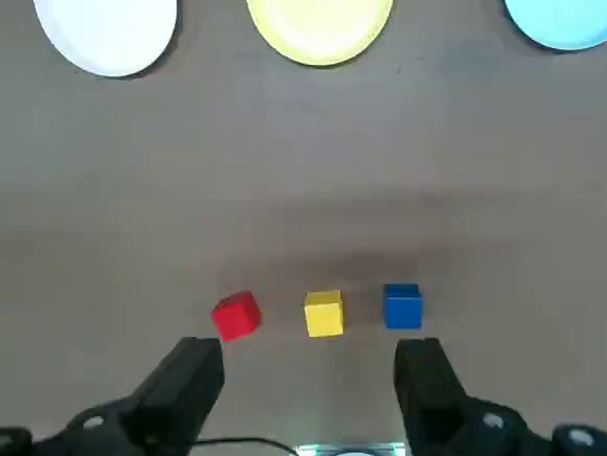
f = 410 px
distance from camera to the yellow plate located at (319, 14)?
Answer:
51.4 cm.
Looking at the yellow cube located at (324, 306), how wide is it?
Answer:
5.3 cm.
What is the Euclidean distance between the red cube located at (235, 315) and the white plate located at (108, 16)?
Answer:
43.2 cm.
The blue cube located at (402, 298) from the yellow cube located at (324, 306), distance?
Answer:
10.8 cm.
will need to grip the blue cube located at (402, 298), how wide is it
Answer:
5.1 cm.
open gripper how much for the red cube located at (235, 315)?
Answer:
6.3 cm.
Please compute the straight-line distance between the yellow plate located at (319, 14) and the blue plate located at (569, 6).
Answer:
31.5 cm.
